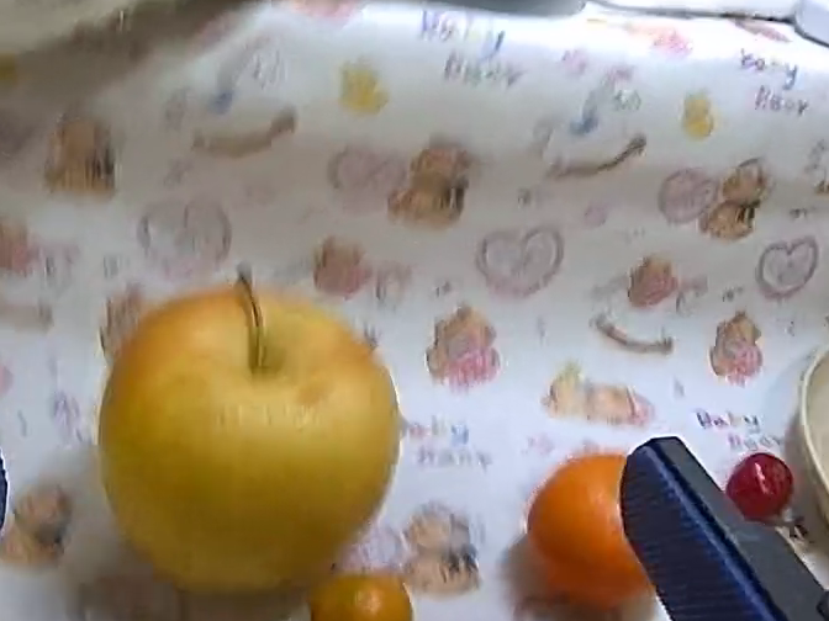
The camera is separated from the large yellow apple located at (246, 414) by 18 centimeters.
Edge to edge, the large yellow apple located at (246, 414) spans 8 centimeters.
